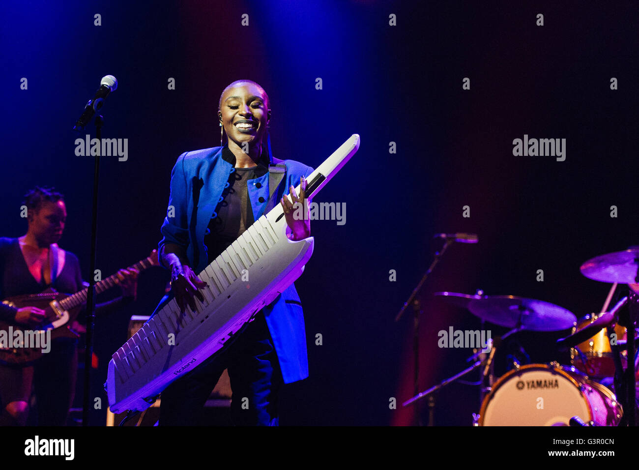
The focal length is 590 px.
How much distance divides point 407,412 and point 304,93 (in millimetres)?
2974

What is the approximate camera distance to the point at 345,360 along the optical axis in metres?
5.11

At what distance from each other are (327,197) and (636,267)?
2353 millimetres

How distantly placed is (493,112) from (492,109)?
0.02 m

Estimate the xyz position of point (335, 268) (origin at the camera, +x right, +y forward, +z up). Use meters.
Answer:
(0.14, 5.19, -0.29)

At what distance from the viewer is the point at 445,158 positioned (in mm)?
5188

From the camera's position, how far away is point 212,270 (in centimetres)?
275

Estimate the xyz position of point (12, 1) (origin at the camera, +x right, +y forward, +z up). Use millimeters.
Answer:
(-2614, 5020, 1986)

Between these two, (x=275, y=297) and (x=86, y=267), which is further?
(x=86, y=267)

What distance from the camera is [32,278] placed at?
472cm

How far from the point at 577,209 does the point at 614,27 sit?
1572mm

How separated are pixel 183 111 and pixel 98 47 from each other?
0.90 meters

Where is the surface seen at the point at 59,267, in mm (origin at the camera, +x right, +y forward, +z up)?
(-2115, 4801, -266)

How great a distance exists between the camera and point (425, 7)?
4.98 m

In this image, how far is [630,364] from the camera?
3229 millimetres

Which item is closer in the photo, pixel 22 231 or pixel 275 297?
pixel 275 297

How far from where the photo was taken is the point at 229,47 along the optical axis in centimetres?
496

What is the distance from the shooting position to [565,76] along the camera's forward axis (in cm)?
507

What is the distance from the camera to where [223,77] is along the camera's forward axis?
493 cm

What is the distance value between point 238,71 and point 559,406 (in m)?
3.69
